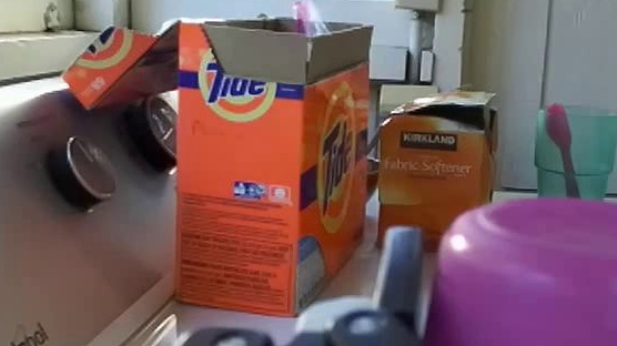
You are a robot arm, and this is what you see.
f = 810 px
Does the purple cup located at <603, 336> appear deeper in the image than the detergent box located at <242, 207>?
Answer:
No.
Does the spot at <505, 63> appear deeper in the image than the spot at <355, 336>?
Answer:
Yes.
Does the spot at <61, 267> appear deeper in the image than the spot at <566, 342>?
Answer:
Yes.
